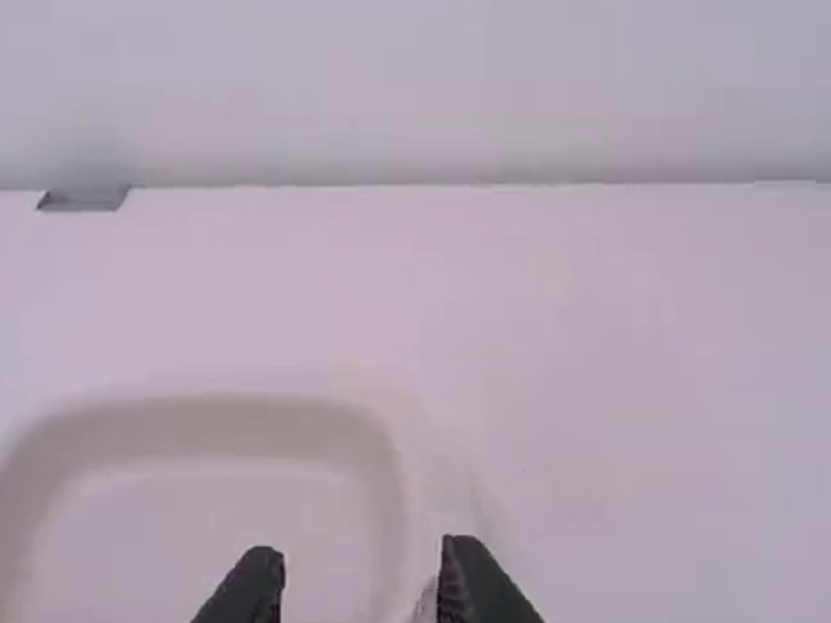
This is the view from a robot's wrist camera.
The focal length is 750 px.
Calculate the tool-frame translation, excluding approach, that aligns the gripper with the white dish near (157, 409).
100 millimeters left, 130 millimeters down
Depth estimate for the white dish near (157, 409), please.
About 363 millimeters
